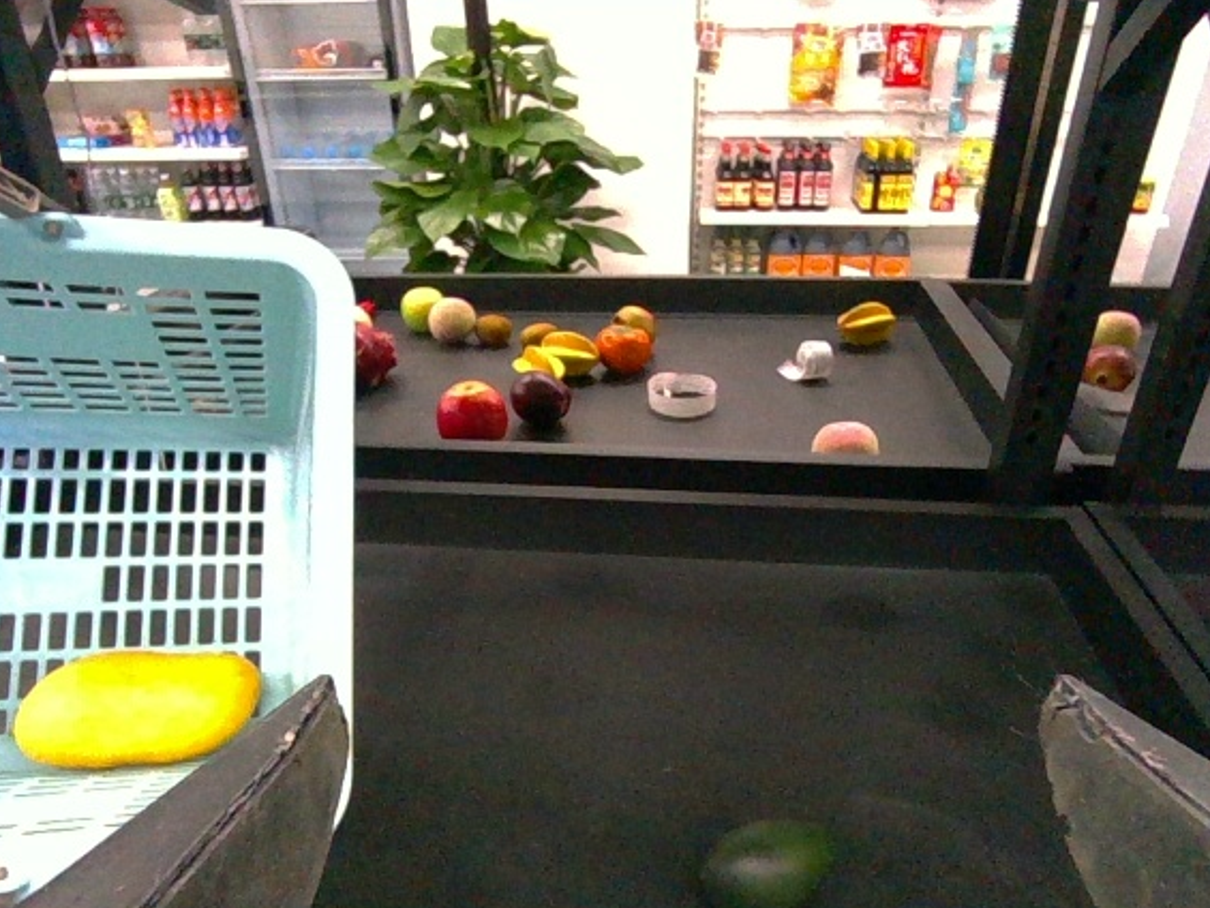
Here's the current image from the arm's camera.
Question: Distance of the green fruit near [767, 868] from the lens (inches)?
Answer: About 20.8 inches.

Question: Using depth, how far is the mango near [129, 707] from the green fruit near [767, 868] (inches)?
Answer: About 15.1 inches.

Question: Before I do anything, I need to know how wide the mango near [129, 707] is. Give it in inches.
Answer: About 2.4 inches.

